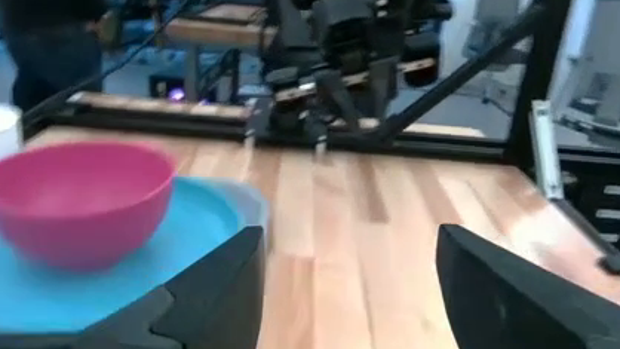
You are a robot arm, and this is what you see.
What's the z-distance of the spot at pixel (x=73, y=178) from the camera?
Roughly 0.445m from the viewpoint.

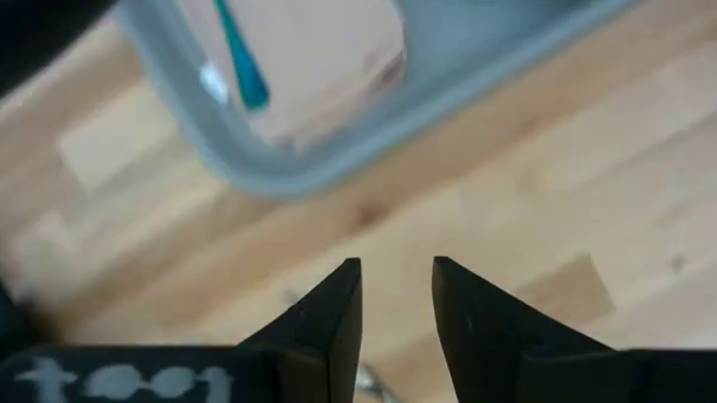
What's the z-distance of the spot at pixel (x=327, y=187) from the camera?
Roughly 0.257m from the viewpoint.

